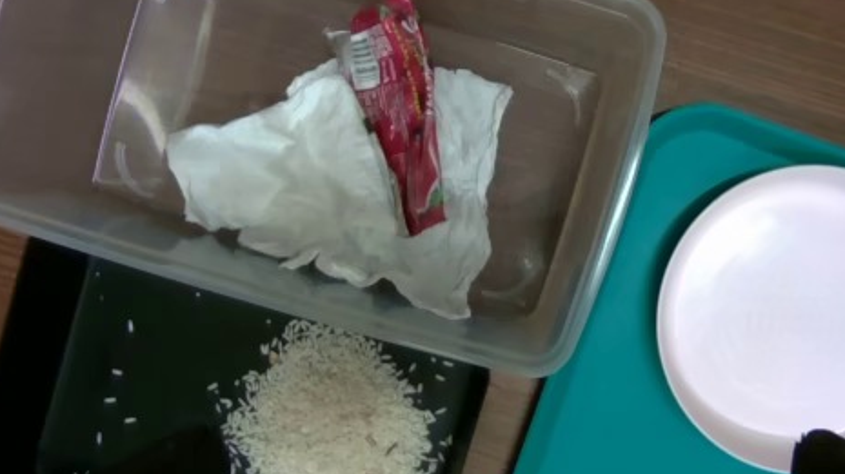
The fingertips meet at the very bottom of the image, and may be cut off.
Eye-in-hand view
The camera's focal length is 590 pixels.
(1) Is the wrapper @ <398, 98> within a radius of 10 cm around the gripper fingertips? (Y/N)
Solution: N
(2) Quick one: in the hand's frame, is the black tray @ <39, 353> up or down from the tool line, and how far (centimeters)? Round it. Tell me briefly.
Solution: It's 14 cm down.
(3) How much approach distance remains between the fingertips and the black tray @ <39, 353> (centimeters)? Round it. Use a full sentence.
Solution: Ignoring sideways offset, the black tray @ <39, 353> is ahead of the fingertips along the gripper's pointing direction by 22 cm.
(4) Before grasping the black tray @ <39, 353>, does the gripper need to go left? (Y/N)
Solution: Y
